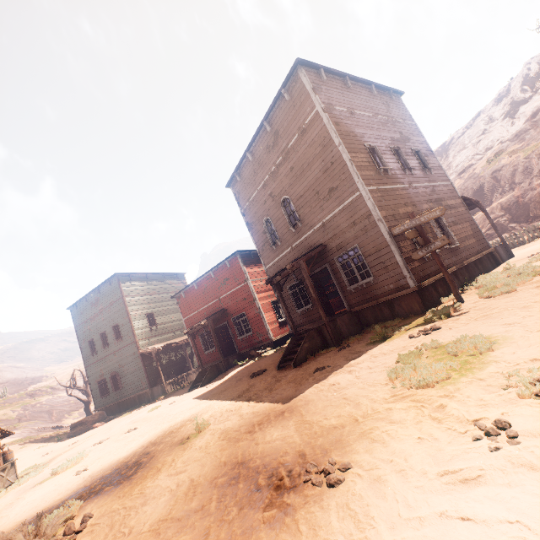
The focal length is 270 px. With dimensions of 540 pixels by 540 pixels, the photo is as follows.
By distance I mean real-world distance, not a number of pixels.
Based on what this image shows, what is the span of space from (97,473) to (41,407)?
44159 millimetres

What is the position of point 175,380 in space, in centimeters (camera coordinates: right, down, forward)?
(-773, 904, 2217)

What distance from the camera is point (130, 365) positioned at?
22891 millimetres

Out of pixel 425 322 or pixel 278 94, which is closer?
pixel 425 322

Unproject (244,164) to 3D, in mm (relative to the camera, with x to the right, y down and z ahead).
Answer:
(-1516, -6238, 15906)

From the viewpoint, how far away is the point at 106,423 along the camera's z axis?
19.9m

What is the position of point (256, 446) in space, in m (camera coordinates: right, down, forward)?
(-0.23, 2.94, 4.50)

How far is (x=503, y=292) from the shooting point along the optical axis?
7.14m

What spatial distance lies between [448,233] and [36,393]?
5919cm

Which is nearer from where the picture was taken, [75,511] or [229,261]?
[75,511]

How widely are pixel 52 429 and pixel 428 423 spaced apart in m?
39.4

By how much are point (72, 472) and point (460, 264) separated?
50.8 ft

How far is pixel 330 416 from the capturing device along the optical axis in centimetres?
448

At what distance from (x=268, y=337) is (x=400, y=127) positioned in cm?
1386

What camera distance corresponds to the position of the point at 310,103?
1123 centimetres

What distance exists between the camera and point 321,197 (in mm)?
11797

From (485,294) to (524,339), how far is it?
15.3 feet

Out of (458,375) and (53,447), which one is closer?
(458,375)

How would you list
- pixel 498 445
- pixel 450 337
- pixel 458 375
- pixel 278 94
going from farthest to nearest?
pixel 278 94, pixel 450 337, pixel 458 375, pixel 498 445

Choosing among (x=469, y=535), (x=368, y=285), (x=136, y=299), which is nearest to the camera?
(x=469, y=535)

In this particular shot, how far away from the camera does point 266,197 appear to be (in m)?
14.9

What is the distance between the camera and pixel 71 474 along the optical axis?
7672mm

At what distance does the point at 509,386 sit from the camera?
317cm
